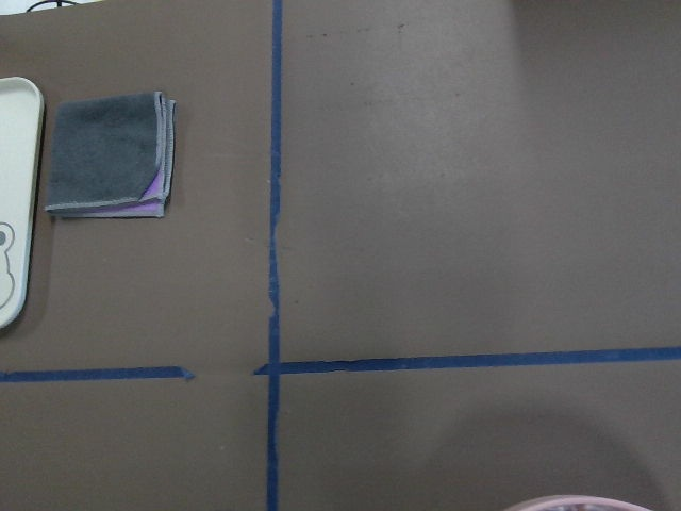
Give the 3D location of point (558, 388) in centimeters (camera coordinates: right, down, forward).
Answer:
(17.6, 10.9, 40.1)

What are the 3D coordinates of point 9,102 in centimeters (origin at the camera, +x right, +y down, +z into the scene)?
(-35.9, -16.3, 52.8)

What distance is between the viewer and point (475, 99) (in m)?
0.459

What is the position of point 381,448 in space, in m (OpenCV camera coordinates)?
(0.033, 0.162, 0.409)

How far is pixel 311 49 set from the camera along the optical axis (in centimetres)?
49.3

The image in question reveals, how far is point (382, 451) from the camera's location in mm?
408

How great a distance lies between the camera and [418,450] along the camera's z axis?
40.5cm

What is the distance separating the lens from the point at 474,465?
1.303 ft

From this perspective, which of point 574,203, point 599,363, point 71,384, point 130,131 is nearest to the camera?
point 599,363

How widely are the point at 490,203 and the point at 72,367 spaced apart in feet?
1.353

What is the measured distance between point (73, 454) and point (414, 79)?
0.467 m

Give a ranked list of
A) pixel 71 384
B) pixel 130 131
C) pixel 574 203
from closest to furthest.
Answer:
pixel 574 203 → pixel 71 384 → pixel 130 131

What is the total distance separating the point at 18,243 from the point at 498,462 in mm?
493

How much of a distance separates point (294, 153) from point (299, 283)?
0.126 meters

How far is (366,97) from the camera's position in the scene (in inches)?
18.65

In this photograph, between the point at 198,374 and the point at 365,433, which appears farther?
the point at 198,374

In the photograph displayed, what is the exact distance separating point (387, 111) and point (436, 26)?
10.0 centimetres

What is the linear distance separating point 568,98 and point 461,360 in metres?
0.256

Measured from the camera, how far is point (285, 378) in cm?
43.1

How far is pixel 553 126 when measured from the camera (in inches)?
17.47

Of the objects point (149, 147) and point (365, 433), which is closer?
point (365, 433)

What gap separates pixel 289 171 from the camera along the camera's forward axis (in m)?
0.469

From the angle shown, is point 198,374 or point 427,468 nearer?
point 427,468
